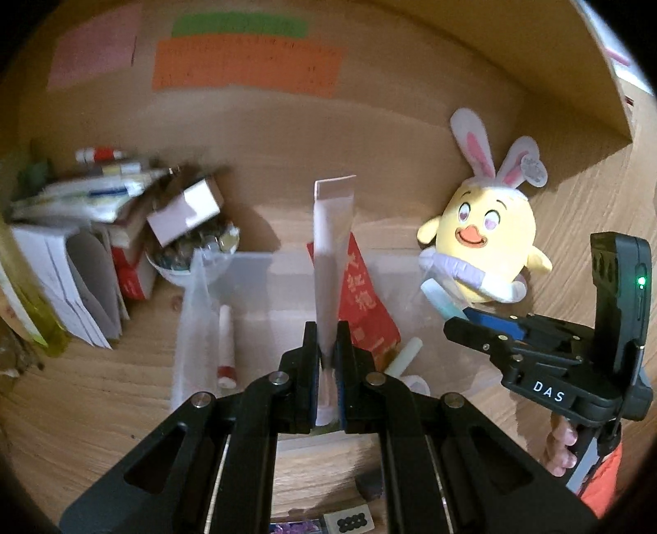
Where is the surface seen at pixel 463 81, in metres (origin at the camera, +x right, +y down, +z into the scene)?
(0.190, -0.259, 0.247)

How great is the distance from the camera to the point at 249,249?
1.122 feet

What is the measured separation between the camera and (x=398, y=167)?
324 millimetres

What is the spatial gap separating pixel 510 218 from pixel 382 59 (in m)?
0.254

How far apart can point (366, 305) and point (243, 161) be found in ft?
0.695

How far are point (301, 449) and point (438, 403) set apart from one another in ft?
0.502

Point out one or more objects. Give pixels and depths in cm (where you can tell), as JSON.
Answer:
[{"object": "clear plastic bin", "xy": [193, 329]}, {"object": "flat pink tube", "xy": [331, 247]}, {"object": "red-capped tube", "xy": [225, 341], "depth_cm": 20.8}, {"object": "bowl", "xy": [179, 275], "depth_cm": 21.2}]

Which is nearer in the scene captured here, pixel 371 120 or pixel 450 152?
pixel 371 120

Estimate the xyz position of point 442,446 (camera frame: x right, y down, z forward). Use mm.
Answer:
(32, 51, 52)

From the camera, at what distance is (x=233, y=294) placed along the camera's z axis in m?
0.238

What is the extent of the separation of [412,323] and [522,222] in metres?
0.204

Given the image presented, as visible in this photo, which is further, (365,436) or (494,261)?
(494,261)

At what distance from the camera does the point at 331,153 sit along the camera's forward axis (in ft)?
0.951

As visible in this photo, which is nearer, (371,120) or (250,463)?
(250,463)

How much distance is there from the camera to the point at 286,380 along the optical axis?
0.075 m

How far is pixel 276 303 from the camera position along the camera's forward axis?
0.856 feet

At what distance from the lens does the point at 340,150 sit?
291 millimetres

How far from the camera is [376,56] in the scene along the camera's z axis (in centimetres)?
21.5
